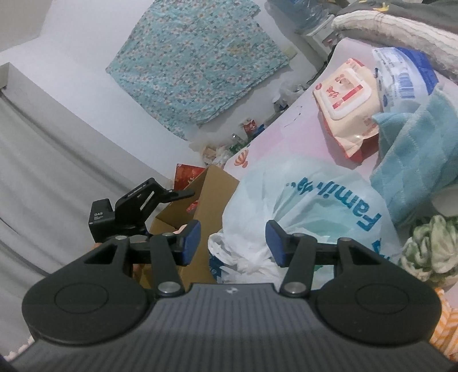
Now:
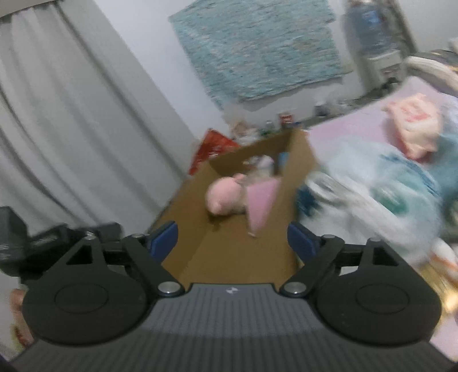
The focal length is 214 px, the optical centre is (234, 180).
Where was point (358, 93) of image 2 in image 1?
[310, 73]
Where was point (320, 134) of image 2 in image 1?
[258, 146]
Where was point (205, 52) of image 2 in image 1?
[149, 92]
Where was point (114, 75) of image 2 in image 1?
[75, 143]
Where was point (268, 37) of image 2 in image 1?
[202, 54]
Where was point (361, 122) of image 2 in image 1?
[296, 119]
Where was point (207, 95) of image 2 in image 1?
[168, 130]
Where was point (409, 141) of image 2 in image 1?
[340, 134]
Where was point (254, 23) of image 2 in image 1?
[183, 46]
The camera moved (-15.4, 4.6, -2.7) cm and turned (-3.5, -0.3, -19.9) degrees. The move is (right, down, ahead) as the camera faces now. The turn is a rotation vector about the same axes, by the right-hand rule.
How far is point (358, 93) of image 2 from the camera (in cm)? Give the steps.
Match in image 1: (310, 73)
Lens distortion: too large to triangulate
Depth ~ 152.1 cm
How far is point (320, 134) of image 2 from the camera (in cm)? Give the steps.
Match in image 1: (258, 146)
Lens distortion: too large to triangulate
Depth ~ 58.3 cm
